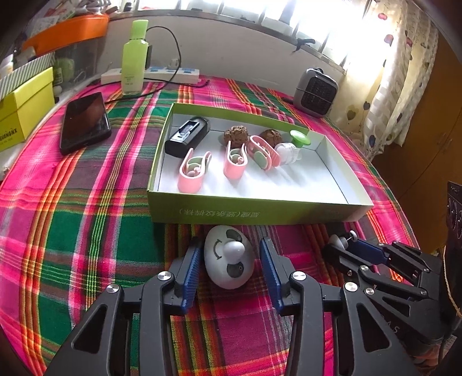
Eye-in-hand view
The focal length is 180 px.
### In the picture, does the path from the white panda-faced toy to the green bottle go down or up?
up

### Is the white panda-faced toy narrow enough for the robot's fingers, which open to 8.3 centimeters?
yes

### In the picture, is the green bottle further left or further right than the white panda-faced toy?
left

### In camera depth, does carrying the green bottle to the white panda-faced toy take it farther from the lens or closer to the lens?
closer

